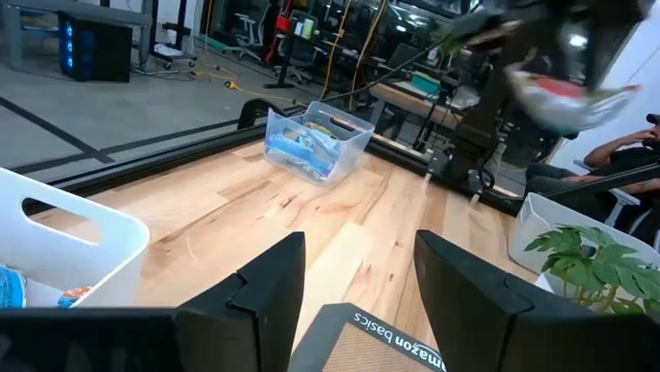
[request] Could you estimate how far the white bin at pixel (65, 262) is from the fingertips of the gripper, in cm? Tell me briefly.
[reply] Around 23.3cm, I'd say.
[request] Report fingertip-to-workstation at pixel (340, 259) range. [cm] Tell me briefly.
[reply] Roughly 28.2cm.
